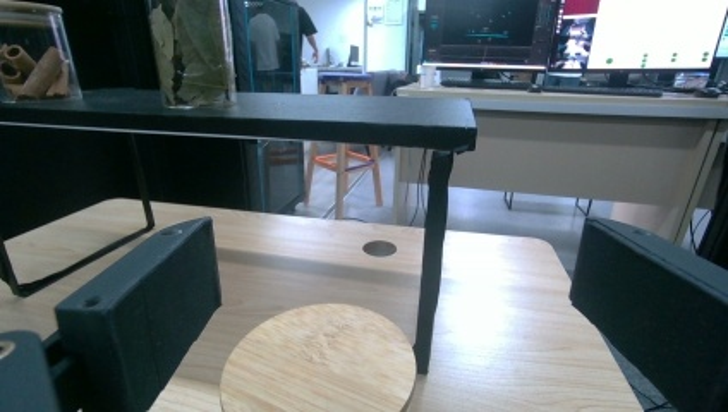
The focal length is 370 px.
Q1. Give a pixel on a round lid, and its distance along the optical axis in meters.
A1. <318, 361>, 0.12 meters

Q2. Who is nearer to the camera, the spot at pixel <109, 196> or the spot at pixel <390, 297>?
A2. the spot at pixel <390, 297>

Q3. What distance is the spot at pixel <357, 23> from the camera at?
A3. 4.23 meters

